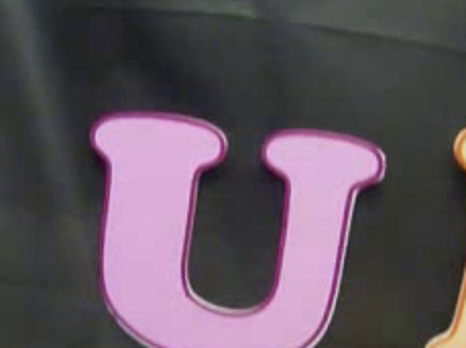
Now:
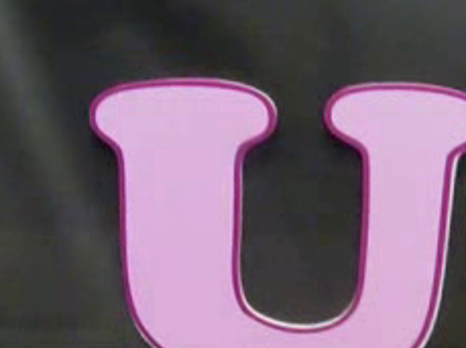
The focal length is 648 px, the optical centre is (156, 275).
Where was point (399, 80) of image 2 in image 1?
[321, 129]
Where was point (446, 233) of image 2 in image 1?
[343, 249]
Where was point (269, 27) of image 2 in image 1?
[229, 81]
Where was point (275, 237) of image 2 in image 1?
[217, 240]
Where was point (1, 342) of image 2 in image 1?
out of view
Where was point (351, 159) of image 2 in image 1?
[278, 186]
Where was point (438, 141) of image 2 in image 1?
[342, 178]
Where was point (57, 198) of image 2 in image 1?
[58, 192]
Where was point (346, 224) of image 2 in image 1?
[270, 236]
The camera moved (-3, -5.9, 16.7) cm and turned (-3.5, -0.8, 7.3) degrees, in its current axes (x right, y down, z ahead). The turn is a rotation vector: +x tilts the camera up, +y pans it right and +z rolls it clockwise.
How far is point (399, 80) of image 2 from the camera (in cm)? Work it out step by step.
In image 1: (321, 129)
Lens distortion: too large to triangulate
Estimated depth: about 43.0 cm
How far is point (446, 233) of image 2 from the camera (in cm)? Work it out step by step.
In image 1: (343, 249)
Lens distortion: too large to triangulate
Estimated depth: about 45.0 cm
